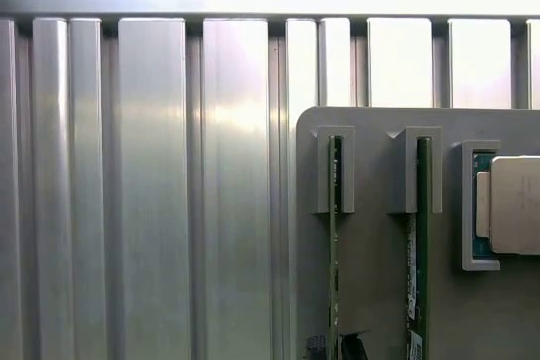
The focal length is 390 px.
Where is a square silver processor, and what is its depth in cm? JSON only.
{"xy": [532, 189], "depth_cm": 17.0}
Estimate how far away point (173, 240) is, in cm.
18.7
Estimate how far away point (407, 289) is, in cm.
18.2
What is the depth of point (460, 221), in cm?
17.6
